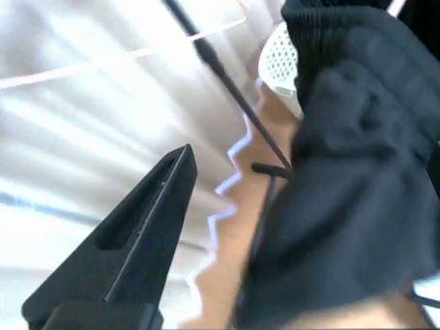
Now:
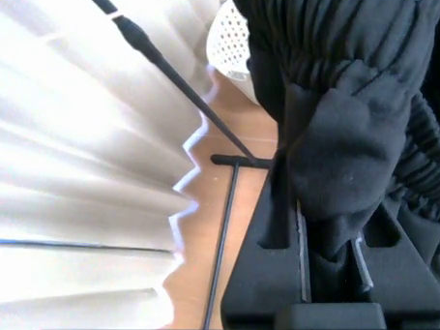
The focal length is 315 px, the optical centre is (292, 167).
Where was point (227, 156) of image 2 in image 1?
[267, 165]
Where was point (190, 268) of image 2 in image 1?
[221, 267]
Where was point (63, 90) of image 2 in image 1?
[136, 94]
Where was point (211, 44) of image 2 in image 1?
[263, 61]
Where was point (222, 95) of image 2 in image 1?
[268, 108]
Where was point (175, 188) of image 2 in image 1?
[217, 190]
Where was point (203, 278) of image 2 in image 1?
[233, 278]
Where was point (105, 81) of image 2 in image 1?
[170, 89]
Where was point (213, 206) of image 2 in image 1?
[249, 211]
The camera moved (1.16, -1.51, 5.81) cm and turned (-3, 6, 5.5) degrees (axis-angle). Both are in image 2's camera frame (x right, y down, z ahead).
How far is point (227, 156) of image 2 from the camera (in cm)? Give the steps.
Same point in image 1: (267, 165)
Lens distortion: small
With the camera's turn undone = (267, 165) rotated by (3, -6, -5.5) degrees = (233, 152)
Parallax in x = 233 − 227 = 6 px, too small to triangulate
Depth ≈ 133.1 cm
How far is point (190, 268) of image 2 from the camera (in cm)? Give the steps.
Same point in image 1: (221, 267)
Lens distortion: small
With the camera's turn undone = (221, 267) rotated by (3, -6, -5.5) degrees = (196, 260)
Parallax in y = 260 − 268 = -8 px, too small to triangulate
Depth ≈ 125.2 cm
